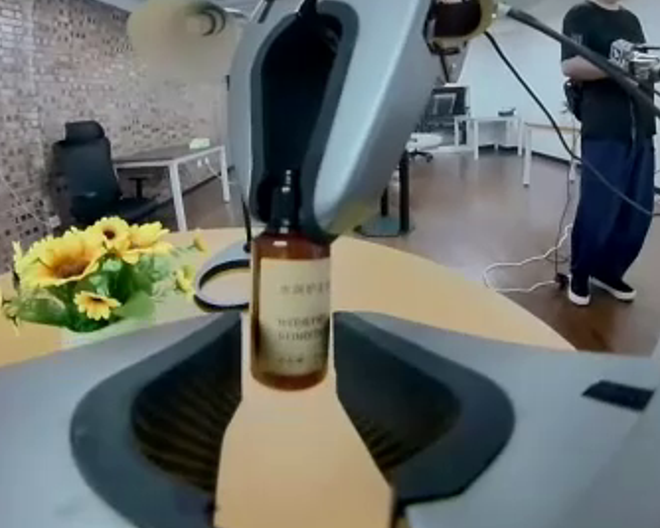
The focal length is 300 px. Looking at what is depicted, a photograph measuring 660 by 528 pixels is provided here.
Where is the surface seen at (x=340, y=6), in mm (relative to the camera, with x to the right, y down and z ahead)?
(9, -107, 96)

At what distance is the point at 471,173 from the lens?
4195 mm

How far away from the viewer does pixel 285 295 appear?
4.81 inches

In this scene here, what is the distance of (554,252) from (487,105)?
176.73 inches

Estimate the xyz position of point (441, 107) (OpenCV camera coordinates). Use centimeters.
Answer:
(245.0, -308.2, 555.4)

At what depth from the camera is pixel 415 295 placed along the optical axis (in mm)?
461

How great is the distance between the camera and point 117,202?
194.6 cm

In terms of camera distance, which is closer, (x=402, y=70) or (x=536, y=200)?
(x=402, y=70)

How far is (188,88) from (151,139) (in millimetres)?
1259

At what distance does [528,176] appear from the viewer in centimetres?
336.2

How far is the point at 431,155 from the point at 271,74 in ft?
19.511

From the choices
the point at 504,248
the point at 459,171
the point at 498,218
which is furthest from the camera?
the point at 459,171

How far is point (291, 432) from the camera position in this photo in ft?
0.907

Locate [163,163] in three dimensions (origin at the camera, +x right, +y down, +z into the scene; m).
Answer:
(-1.423, -0.793, 2.191)

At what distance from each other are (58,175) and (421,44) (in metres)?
2.758

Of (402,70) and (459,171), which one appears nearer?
(402,70)

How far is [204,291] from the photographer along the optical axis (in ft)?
1.538

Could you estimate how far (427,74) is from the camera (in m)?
0.103

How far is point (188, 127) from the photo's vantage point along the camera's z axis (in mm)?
3587

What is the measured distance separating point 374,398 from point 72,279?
0.864 feet

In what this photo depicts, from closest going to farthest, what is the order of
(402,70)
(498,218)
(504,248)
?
(402,70) → (504,248) → (498,218)

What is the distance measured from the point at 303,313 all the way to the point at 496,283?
6.511 ft

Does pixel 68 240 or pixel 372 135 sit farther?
pixel 68 240
